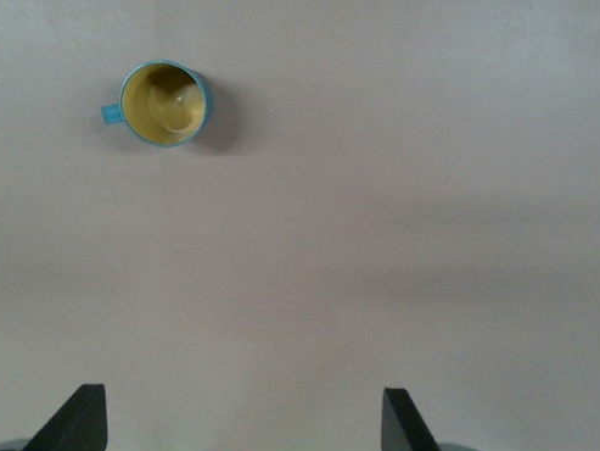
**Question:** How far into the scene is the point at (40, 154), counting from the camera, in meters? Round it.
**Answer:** 0.54m.

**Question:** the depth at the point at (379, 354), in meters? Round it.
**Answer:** 0.64m.

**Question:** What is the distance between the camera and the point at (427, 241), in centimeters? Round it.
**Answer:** 60cm.

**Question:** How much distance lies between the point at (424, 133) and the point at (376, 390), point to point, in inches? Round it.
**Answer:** 14in.

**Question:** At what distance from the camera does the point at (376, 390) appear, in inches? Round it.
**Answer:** 26in.

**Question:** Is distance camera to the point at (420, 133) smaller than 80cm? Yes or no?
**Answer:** Yes.

